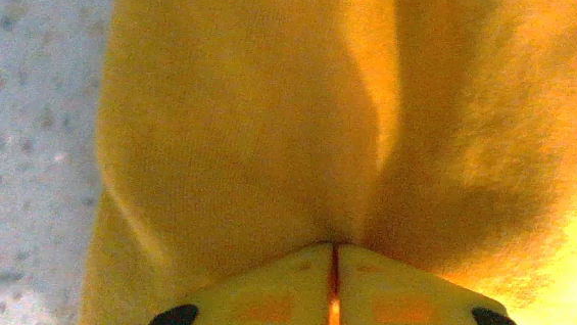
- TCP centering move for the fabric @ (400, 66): Right by 1.3 centimetres, then up by 4.6 centimetres
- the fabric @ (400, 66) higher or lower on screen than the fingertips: Higher
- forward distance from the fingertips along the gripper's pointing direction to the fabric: 0.7 centimetres
